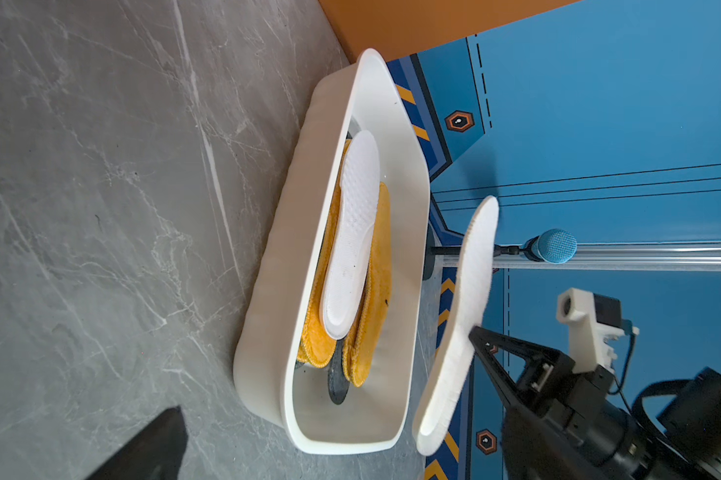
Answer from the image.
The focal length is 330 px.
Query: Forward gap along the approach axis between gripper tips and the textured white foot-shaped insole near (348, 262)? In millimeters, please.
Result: 211 mm
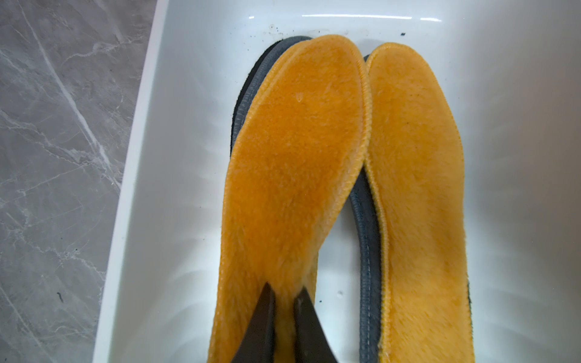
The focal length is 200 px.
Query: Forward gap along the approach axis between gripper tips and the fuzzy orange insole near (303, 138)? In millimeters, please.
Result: 45 mm
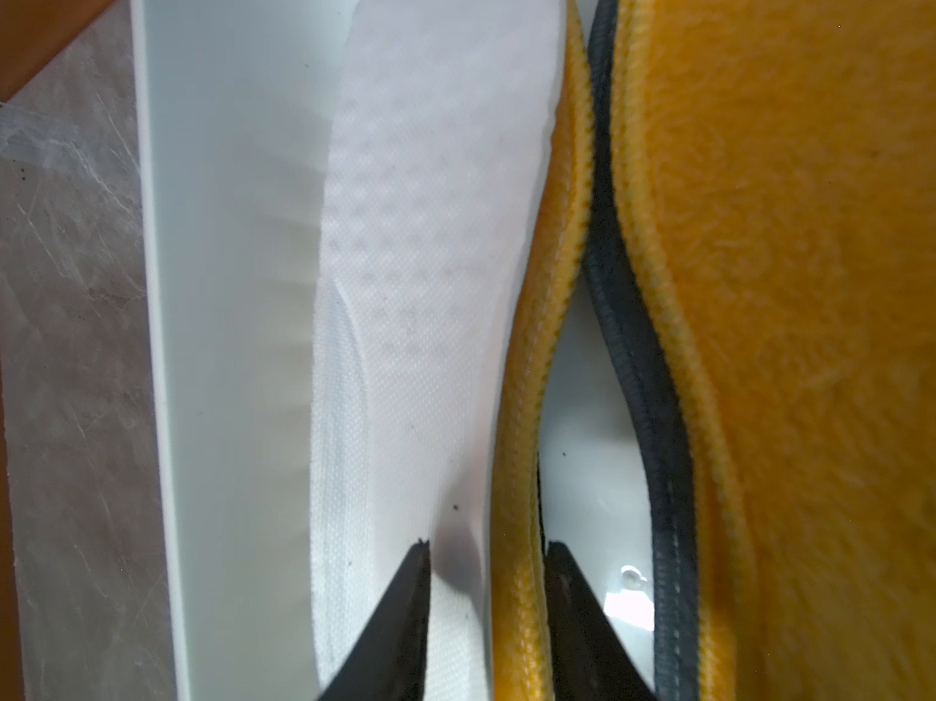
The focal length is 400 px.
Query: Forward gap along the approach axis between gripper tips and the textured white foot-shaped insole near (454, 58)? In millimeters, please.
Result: 57 mm
